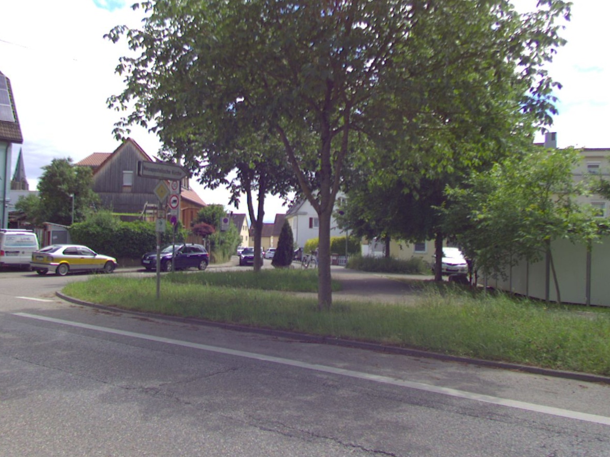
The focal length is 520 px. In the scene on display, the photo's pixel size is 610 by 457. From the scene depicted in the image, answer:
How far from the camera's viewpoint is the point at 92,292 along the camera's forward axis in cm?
1271

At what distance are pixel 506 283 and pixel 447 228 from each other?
2.72 m

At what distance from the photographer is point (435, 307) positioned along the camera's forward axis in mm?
11119

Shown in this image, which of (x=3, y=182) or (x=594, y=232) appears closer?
(x=594, y=232)

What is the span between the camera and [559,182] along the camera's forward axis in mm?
15025

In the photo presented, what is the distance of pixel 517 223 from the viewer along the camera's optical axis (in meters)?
14.2

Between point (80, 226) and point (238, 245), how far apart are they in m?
20.6

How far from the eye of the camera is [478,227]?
1720 centimetres

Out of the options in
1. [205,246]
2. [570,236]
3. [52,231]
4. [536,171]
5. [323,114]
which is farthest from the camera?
[205,246]

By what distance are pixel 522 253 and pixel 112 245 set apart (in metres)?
20.1

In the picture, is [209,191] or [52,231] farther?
[52,231]

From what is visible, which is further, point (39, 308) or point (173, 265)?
point (173, 265)

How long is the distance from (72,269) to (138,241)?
5.81m

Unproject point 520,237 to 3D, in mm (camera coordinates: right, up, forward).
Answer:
(5448, -222, 13980)

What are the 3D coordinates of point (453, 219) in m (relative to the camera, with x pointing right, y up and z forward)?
(4.52, 0.29, 16.68)

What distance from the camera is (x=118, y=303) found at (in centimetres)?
1147

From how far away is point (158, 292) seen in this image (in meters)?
13.2

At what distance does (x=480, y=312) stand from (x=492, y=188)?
7.10 m

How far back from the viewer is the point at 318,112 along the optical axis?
10.4m

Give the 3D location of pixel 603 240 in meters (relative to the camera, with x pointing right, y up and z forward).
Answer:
(7.96, -0.31, 15.02)

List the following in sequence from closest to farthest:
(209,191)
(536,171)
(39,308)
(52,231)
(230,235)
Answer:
(39,308) < (536,171) < (209,191) < (52,231) < (230,235)

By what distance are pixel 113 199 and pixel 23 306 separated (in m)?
27.0

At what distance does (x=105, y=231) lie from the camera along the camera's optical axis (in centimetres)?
2691
